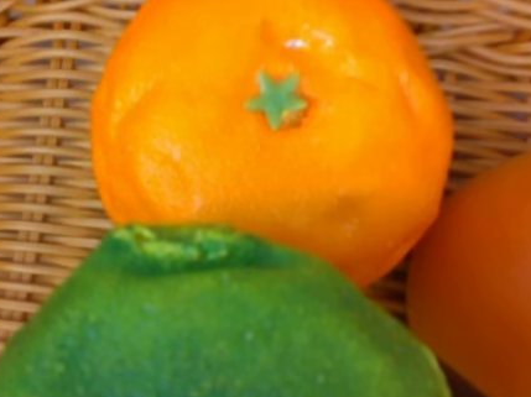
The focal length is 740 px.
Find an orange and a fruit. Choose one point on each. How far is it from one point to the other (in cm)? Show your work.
Orange: at (270, 105), depth ≈ 13.5 cm
Fruit: at (493, 275), depth ≈ 14.5 cm
Difference across the image ≈ 5.4 cm
Depth difference = 14.5 − 13.5 = 1.0 cm
Straight-line distance = √(difference across the image² + depth difference²) = √(5.4² + 1.0²) = 5.5 cm
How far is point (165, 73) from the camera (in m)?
0.140
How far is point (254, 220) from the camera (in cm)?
13.5
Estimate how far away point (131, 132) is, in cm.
14.1
